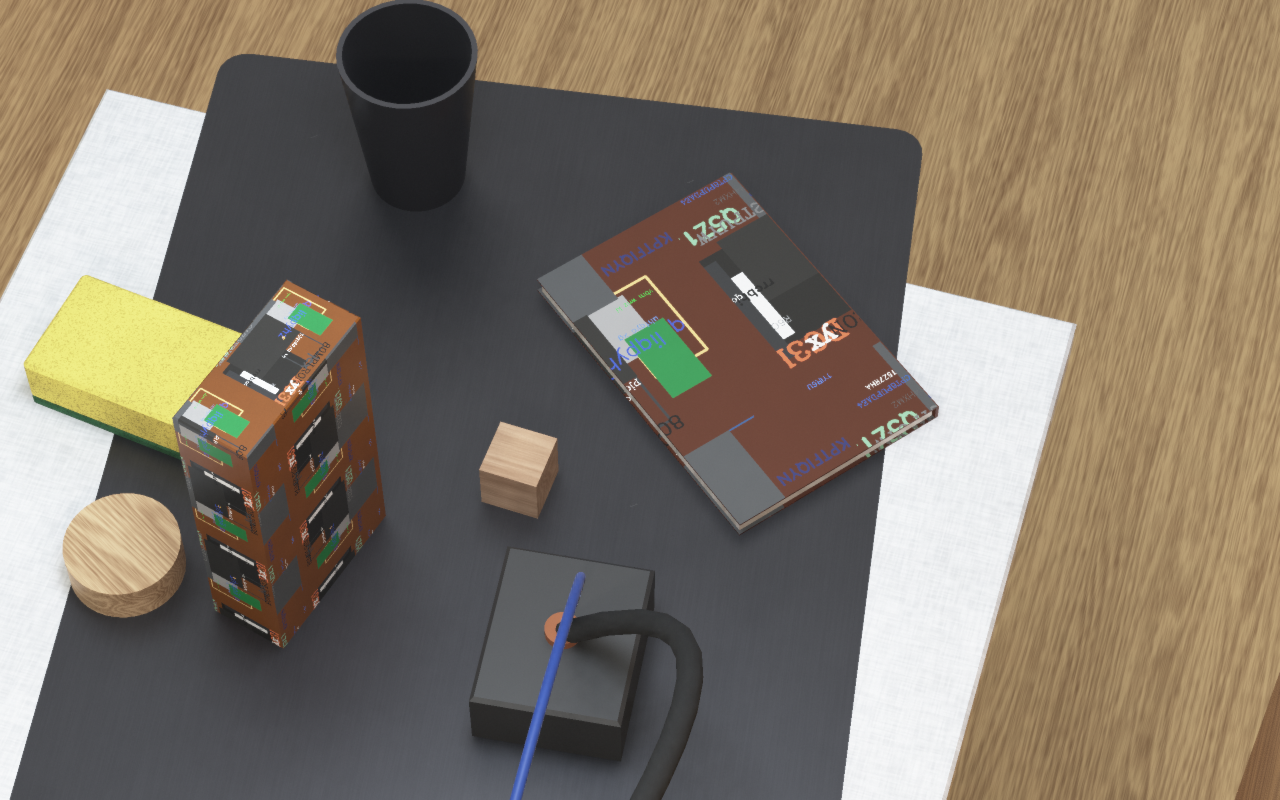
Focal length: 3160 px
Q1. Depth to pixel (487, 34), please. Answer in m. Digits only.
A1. 2.78

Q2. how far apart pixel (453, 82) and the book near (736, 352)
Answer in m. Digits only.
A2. 0.21

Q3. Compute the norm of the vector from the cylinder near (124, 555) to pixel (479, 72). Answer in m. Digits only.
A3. 1.27

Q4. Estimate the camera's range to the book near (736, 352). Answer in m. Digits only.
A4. 1.63

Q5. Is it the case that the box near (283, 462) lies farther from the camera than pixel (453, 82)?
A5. no

